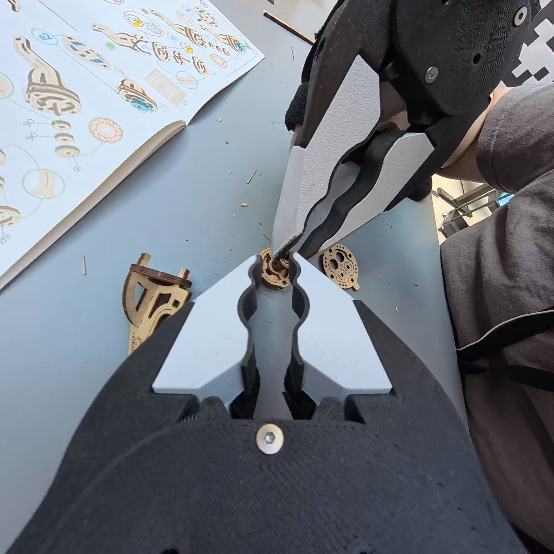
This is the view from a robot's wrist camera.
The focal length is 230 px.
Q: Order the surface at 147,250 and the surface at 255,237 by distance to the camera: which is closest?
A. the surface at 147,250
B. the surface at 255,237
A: A. the surface at 147,250
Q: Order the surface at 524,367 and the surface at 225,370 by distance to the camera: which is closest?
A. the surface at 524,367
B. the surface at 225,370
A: B. the surface at 225,370
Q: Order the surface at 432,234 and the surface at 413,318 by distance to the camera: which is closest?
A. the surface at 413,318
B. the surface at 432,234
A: A. the surface at 413,318
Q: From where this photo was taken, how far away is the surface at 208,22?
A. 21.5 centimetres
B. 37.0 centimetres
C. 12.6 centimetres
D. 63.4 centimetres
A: A. 21.5 centimetres
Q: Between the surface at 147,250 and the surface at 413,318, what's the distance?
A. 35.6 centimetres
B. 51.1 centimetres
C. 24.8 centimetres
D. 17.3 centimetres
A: C. 24.8 centimetres
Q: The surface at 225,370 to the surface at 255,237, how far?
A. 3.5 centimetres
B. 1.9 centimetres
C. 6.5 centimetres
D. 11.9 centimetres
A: D. 11.9 centimetres
